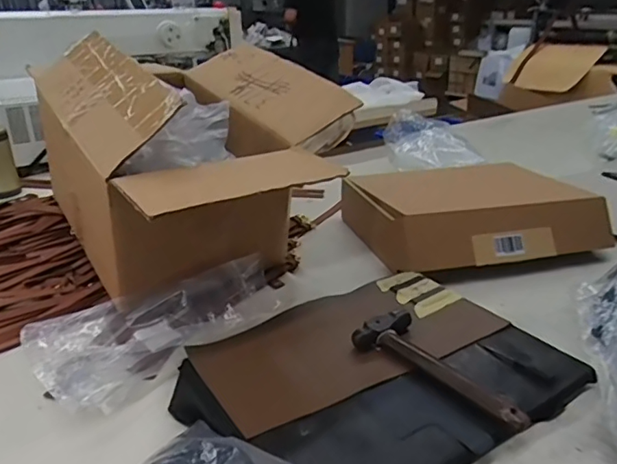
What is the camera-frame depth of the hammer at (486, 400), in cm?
54.6
